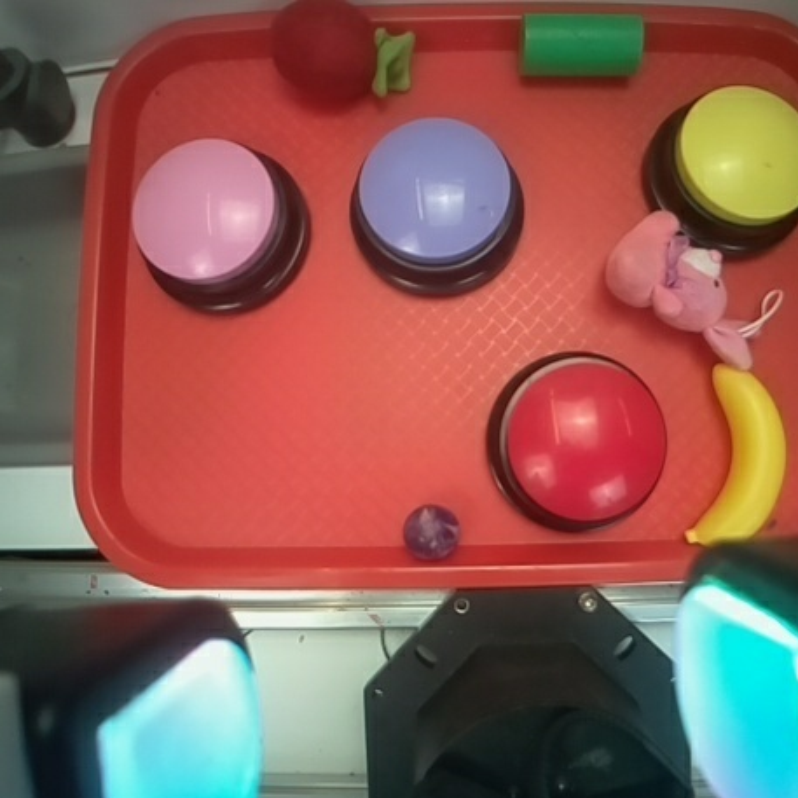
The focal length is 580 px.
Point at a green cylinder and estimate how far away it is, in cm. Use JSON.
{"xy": [563, 44], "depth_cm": 28.1}
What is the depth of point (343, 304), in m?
0.30
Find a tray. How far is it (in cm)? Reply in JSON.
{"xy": [261, 449], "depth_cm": 29.2}
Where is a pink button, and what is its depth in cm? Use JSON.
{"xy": [206, 208], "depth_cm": 26.4}
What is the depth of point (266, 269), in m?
0.28
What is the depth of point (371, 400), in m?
0.29
